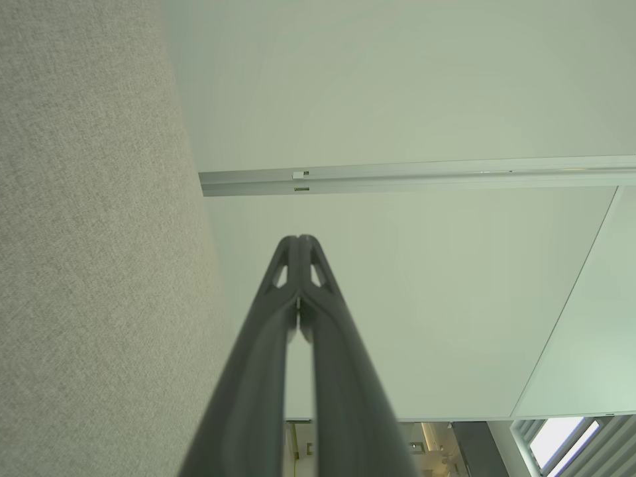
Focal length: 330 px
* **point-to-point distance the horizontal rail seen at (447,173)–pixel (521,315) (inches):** 18.6
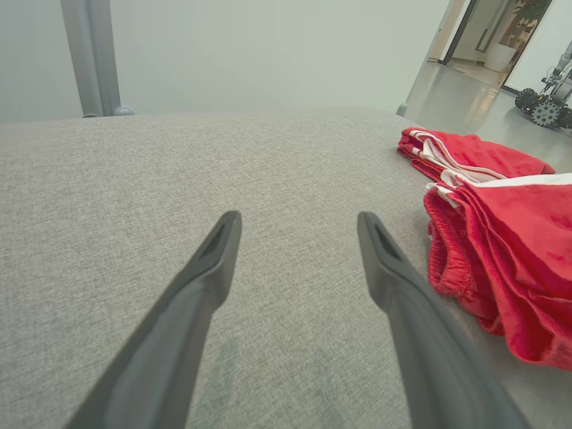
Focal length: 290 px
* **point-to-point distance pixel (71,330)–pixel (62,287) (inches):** 1.0
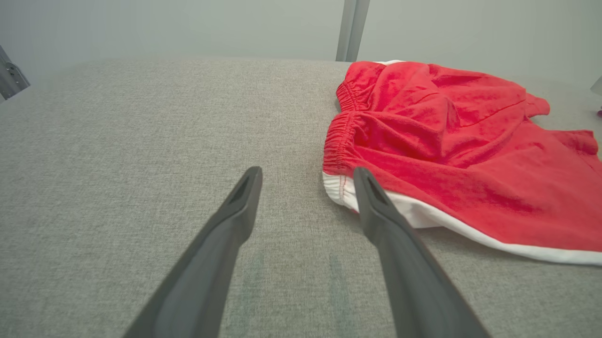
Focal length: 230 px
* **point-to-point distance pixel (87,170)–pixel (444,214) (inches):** 10.1
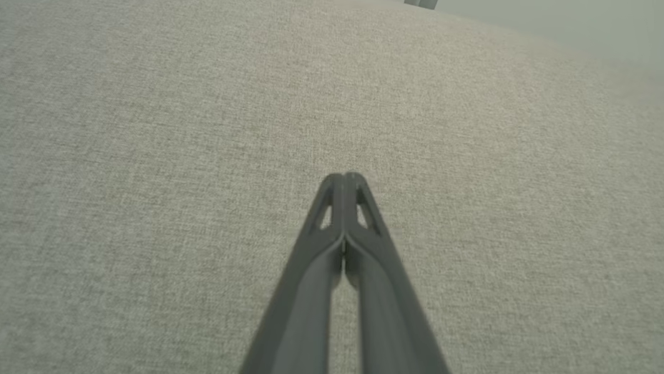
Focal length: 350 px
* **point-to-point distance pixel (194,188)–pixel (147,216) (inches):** 0.9
